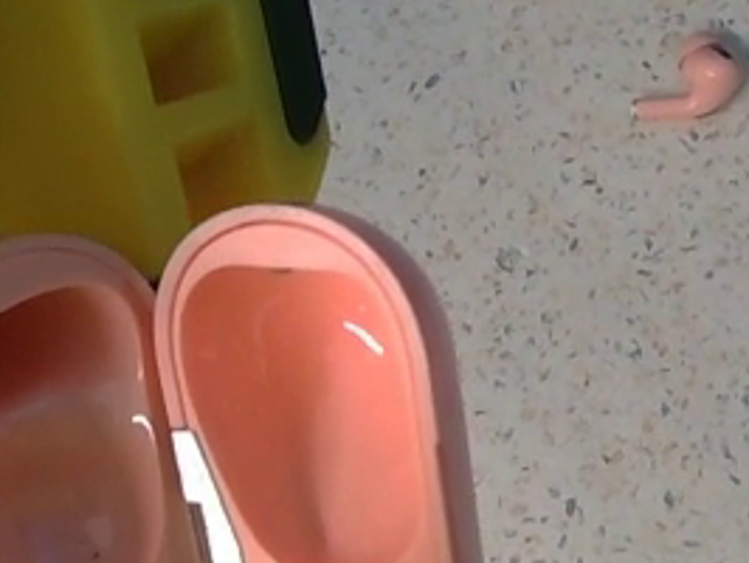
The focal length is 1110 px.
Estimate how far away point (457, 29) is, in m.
0.344
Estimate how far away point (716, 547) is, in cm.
28.3
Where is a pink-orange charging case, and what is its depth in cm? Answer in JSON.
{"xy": [1, 384], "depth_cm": 9.0}
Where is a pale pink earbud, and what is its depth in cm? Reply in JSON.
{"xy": [710, 68], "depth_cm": 29.8}
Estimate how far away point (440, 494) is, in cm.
7.7
